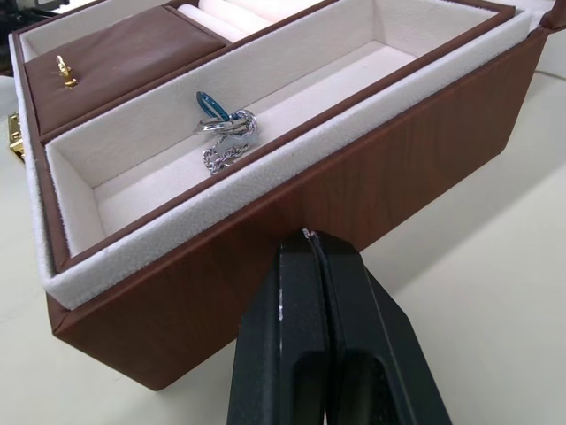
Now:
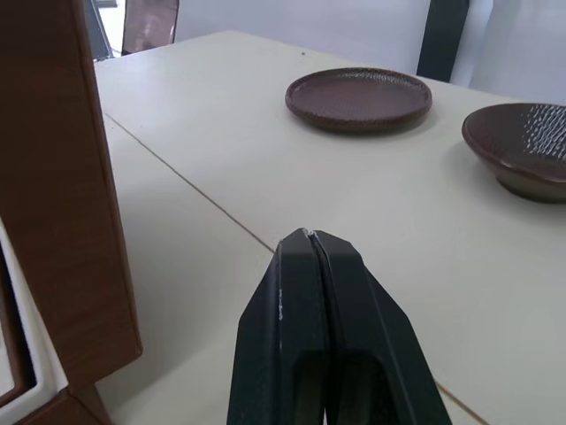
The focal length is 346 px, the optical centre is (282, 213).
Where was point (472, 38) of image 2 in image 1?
out of view
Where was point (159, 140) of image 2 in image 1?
out of view
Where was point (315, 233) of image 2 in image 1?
on the gripper
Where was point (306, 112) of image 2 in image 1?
out of view
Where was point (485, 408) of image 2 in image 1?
out of view
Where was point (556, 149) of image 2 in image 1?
out of view
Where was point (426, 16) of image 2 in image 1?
out of view
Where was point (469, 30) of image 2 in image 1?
out of view
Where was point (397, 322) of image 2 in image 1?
on the gripper
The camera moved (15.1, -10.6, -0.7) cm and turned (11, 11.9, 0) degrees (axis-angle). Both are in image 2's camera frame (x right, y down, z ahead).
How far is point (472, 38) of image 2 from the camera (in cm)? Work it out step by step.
Match in image 1: out of view, so can't triangulate
Depth by eye ≈ 60.8 cm
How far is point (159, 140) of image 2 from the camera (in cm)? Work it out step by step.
Match in image 1: out of view, so can't triangulate
Depth by eye ≈ 40.8 cm
